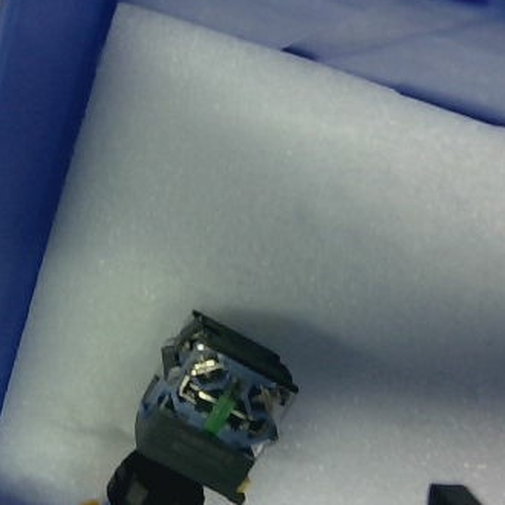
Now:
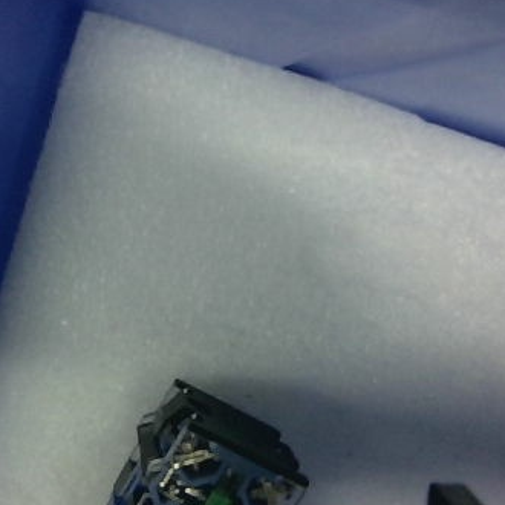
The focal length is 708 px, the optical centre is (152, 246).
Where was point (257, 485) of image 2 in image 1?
[257, 392]
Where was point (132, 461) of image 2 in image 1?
[157, 376]
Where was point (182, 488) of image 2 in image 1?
[197, 392]
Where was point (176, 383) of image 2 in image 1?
[193, 313]
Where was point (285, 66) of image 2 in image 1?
[283, 48]
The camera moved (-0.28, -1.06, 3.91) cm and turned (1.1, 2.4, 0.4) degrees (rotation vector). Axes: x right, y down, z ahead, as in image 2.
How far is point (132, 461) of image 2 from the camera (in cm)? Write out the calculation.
Same point in image 1: (157, 376)
Lens distortion: small
With the camera's turn undone = (157, 376) rotated by (-1.1, -2.4, -0.4) degrees = (128, 390)
Shift in y = 390 - 461 = -71 px
Pixels from centre = 390 - 246 = 144 px
Depth = (focal length * move down - pixels from centre * move ahead) / shift = (708 * (-1.06) - 144 * 3.91) / (-71) = (-750.48 - 563.04) / (-71) = -1313.52 / (-71) = 18.5 cm
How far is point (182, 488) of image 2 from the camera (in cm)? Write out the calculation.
Same point in image 1: (197, 392)
Lens distortion: small
With the camera's turn undone = (197, 392) rotated by (-1.1, -2.4, -0.4) degrees = (168, 406)
Shift in y = 406 - 488 = -82 px
Pixels from centre = 406 - 246 = 160 px
Depth = (focal length * move down - pixels from centre * move ahead) / shift = (708 * (-1.06) - 160 * 3.91) / (-82) = (-750.48 - 625.6) / (-82) = -1376.08 / (-82) = 16.8 cm
